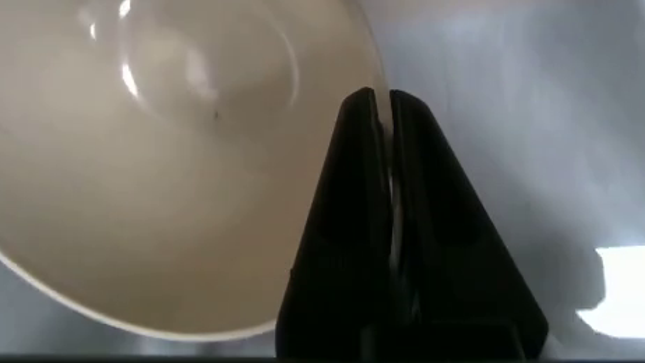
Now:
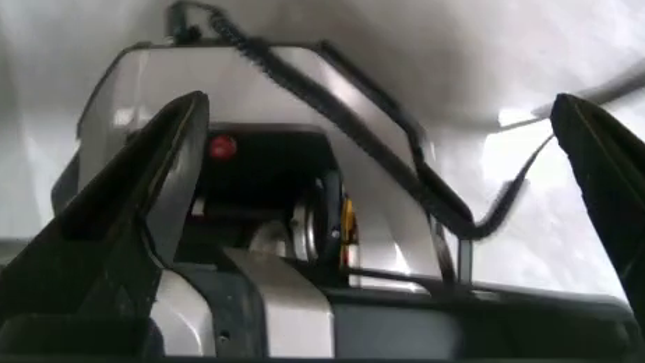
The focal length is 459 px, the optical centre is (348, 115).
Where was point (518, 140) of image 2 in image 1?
out of view
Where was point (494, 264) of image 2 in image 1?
out of view
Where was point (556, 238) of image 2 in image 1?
out of view
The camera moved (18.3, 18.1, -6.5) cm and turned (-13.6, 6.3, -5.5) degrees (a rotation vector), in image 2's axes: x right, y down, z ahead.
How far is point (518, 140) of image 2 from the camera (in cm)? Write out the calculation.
In image 1: out of view, so can't triangulate
Depth by eye ≈ 71.3 cm
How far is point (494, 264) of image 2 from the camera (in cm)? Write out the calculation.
In image 1: out of view, so can't triangulate
Depth by eye ≈ 75.8 cm
